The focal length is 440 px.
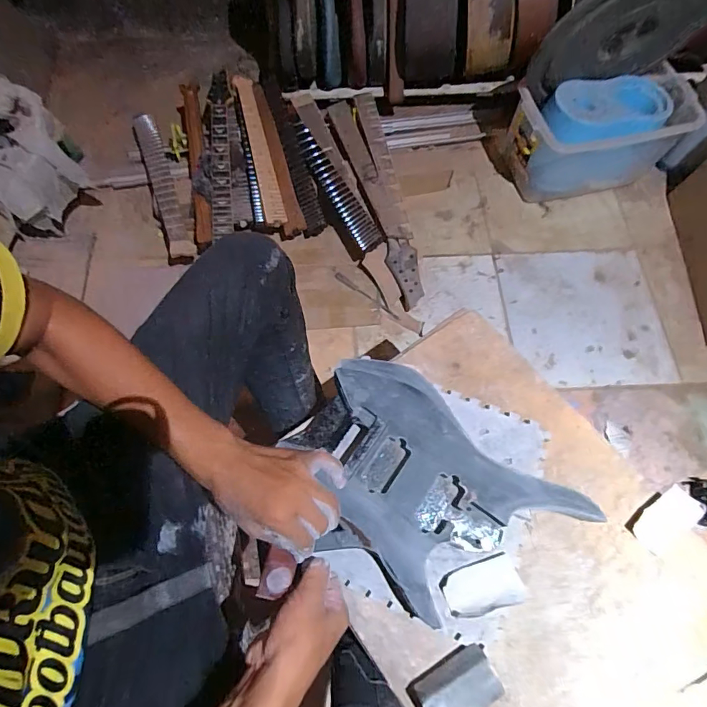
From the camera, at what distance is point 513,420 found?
0.665 meters

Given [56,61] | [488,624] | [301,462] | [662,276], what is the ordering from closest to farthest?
[301,462], [488,624], [662,276], [56,61]

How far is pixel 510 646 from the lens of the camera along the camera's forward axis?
566 millimetres

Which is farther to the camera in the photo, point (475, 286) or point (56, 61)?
point (56, 61)

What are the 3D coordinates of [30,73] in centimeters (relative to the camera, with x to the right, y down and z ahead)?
(-115.1, -99.6, 146.1)

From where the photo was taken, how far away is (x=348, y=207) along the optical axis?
1183 mm

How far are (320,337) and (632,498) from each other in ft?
2.429

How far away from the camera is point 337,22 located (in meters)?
1.213

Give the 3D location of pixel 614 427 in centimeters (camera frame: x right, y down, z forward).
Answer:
(61.1, 17.3, 107.7)

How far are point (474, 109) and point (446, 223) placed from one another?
1.613 feet

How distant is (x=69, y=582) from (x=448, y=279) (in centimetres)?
106.8

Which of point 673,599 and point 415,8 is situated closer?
point 673,599

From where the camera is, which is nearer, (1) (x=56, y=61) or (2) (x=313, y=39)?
(2) (x=313, y=39)

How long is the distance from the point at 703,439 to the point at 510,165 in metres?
0.878

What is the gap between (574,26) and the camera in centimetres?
97.4

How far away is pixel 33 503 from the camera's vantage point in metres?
0.314

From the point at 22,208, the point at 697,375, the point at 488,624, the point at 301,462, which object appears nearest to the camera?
the point at 301,462

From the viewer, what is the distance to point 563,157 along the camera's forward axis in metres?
1.170

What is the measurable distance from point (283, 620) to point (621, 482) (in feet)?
1.715

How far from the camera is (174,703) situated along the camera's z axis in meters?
0.399

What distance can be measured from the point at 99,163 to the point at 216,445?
1.192m

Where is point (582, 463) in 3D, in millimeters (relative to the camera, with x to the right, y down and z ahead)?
(328, 159, 657)

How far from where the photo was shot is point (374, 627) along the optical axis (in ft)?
1.844
